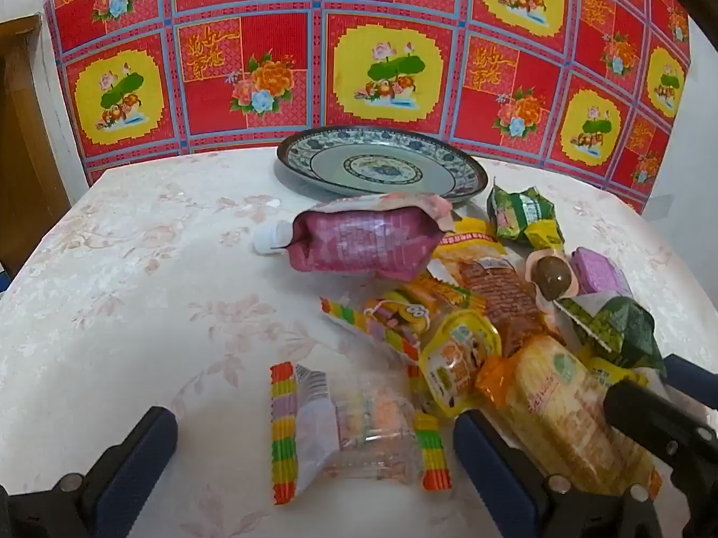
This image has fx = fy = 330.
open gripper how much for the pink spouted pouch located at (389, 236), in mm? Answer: 29 millimeters.
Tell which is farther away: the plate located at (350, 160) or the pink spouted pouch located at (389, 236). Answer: The plate.
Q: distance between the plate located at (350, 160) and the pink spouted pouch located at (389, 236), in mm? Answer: 189 millimeters.
